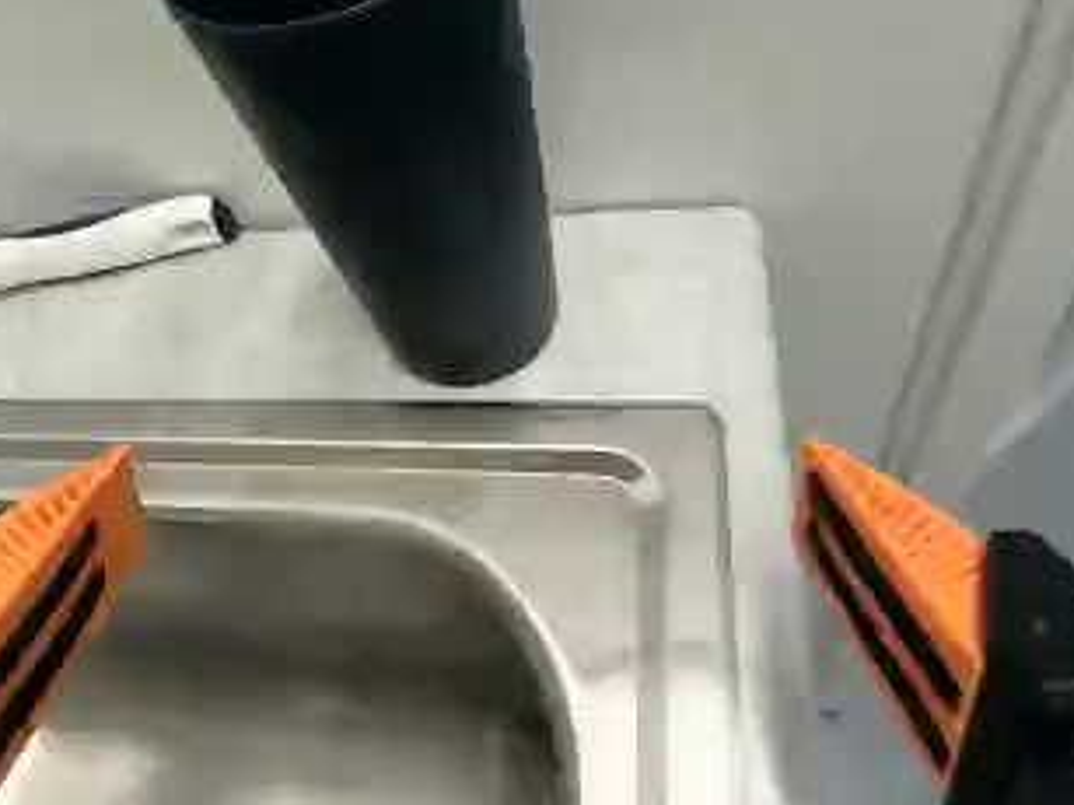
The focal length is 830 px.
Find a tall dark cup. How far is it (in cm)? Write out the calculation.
Position in the image: (393, 169)
Edges: (254, 133), (530, 93)
Span in the image = sqrt((530 - 254)^2 + (133 - 93)^2) = 279 px
Real span: about 7.5 cm
Depth = focal length * real span / span in the image = 830 * 7.5 / 279 = 22.3 cm
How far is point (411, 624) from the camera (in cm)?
32.5
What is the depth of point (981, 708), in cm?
11.5
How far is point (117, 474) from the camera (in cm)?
17.4
